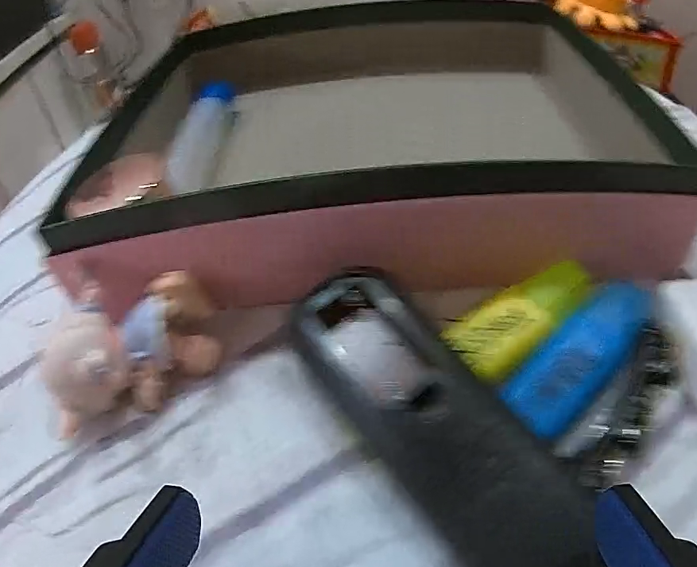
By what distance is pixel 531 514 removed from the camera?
0.362 ft

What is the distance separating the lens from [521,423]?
0.131m

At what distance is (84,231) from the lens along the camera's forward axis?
0.576ft

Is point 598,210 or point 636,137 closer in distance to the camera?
point 598,210

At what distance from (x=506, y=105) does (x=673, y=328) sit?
194 mm

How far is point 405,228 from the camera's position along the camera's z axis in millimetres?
175

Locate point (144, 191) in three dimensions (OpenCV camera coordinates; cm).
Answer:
(-8.2, -3.9, 18.4)

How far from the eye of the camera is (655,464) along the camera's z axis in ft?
0.430

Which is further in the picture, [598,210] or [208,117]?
[208,117]

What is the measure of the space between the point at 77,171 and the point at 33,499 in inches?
5.74

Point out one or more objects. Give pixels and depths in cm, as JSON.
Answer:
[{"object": "yellow tube", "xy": [520, 316], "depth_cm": 16.6}, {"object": "long black case", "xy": [461, 479], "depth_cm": 12.1}, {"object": "blue-capped bottle", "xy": [199, 141], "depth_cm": 26.5}, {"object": "blue tube", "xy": [572, 368], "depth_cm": 14.9}, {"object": "small pink doll", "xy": [127, 352], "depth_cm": 17.4}]

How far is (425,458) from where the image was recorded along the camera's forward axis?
0.125m

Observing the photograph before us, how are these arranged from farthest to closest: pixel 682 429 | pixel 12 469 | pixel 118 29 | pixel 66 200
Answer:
pixel 118 29, pixel 66 200, pixel 12 469, pixel 682 429

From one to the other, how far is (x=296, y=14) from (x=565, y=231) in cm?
26.2

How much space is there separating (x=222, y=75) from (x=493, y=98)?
19.8 centimetres

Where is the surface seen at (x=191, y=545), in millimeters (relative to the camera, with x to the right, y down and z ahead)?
(-39, 61, 101)

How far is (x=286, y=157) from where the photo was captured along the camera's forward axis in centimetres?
27.6

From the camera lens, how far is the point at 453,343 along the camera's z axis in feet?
0.505
